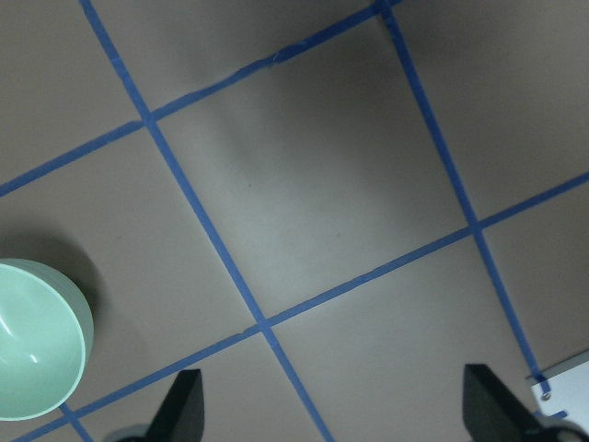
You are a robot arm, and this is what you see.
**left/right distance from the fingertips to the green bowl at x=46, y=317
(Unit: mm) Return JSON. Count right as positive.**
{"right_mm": -266}

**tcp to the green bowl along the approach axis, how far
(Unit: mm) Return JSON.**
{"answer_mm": 259}

